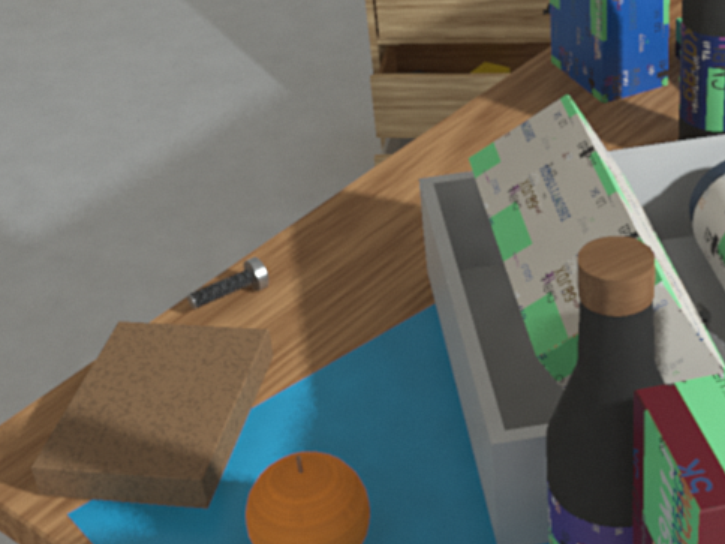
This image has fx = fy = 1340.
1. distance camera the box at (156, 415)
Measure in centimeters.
79.2
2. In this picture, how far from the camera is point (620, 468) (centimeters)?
54.3
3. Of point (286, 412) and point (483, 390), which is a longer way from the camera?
point (286, 412)
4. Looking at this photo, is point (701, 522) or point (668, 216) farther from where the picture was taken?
point (668, 216)
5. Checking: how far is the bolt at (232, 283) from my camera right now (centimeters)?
90.9
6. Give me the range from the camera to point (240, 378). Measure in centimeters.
81.2
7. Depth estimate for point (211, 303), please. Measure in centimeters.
91.8
